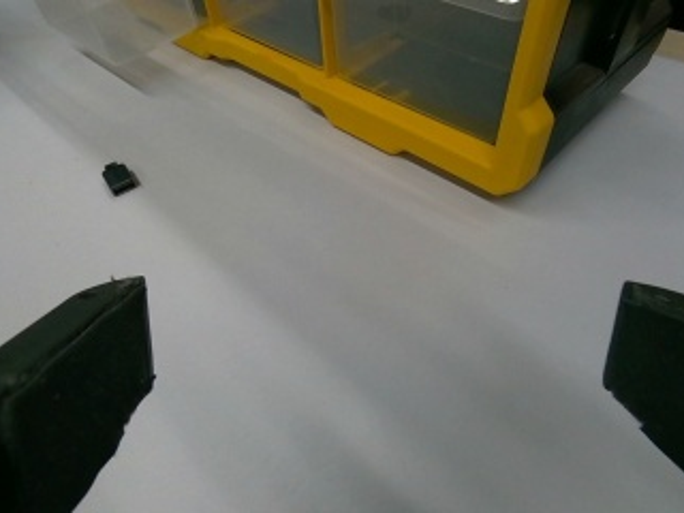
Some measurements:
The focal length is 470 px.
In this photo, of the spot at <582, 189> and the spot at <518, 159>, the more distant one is the spot at <582, 189>.
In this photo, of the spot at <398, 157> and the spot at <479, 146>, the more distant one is the spot at <398, 157>.
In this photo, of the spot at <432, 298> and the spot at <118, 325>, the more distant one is the spot at <432, 298>.
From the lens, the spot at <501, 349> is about 18.9 centimetres away.
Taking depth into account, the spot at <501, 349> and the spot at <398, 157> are 13.0 centimetres apart.
